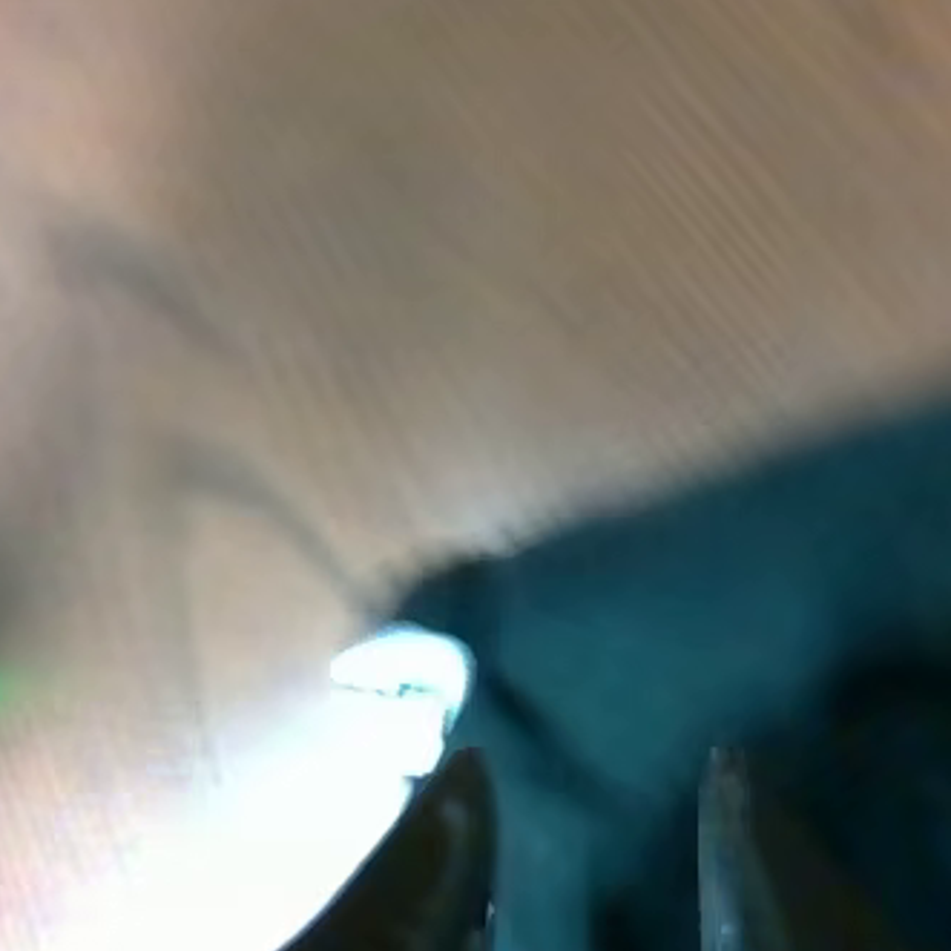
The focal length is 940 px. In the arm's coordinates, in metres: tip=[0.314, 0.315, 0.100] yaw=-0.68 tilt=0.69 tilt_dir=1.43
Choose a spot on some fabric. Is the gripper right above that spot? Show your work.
Fabric: at (946, 613)
Going straight down, the gripper lands at: (788, 727)
Gap right in the picture ≈ 0.030 m
Gap up in the picture ≈ 0.022 m
Picture right, in the arm's axes = (cos(yaw), sin(yaw)) = (cos(-0.68), sin(-0.68)) = (0.778, -0.629)
Picture up, in the arm's axes = (-sin(yaw), cos(yaw)) = (0.629, 0.778)
Move = gap right × picture right + gap up × picture up = 0.030 × (0.778, -0.629) + 0.022 × (0.629, 0.778) = (0.037, -0.002) m
Goal = tip + move = (0.314, 0.315) + (0.037, -0.002) = (0.351, 0.313) m
Length of the move = √(0.037² + (-0.002)²) = 0.037 m
Lined up (within 0.02 m)? 0.037 ≥ 0.02, so no
